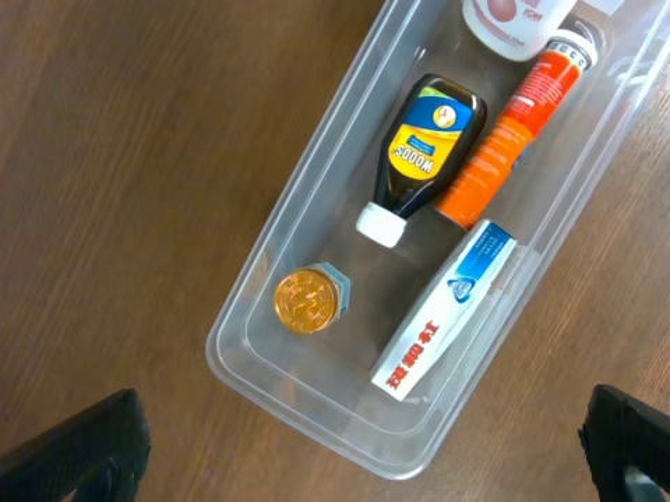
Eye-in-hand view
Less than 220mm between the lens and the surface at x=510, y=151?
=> No
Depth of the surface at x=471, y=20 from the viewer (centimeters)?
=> About 29.1cm from the camera.
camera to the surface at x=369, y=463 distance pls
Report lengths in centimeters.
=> That's 23.7cm.
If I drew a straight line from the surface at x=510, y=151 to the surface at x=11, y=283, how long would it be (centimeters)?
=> My estimate is 39.5cm.
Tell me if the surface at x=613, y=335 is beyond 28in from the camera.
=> No
